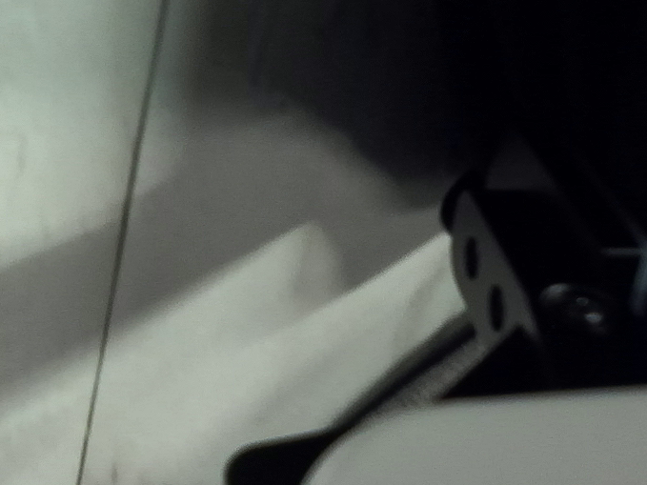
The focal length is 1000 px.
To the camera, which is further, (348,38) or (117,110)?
(348,38)

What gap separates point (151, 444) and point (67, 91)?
0.12 metres

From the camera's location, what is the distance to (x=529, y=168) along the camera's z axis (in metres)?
0.15

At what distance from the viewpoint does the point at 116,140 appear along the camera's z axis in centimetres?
14.2

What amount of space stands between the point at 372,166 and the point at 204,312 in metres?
0.05

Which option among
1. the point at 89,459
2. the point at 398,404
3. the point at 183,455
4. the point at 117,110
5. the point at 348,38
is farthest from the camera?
the point at 398,404

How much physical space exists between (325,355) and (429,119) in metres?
0.08

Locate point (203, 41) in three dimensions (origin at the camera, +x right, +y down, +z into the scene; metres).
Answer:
(-0.017, -0.029, 0.142)

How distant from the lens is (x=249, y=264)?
20.0 cm

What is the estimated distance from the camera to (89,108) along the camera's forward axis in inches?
5.23

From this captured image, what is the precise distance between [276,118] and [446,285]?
140mm

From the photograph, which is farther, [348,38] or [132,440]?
[132,440]

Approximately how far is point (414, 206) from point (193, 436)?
0.07 metres

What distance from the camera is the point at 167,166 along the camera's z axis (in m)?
0.16

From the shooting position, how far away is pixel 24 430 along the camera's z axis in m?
0.18

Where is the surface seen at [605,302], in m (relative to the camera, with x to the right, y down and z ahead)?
(0.031, 0.007, 0.122)

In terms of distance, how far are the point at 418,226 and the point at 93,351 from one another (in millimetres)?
101

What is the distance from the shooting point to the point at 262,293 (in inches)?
8.41

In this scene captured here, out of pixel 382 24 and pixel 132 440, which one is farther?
pixel 132 440

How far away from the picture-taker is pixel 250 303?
0.21 meters

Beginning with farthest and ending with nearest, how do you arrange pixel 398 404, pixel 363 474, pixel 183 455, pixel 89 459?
pixel 398 404, pixel 183 455, pixel 89 459, pixel 363 474

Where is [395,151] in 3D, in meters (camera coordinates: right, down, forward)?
(0.015, -0.019, 0.215)

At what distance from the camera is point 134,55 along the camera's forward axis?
132 mm
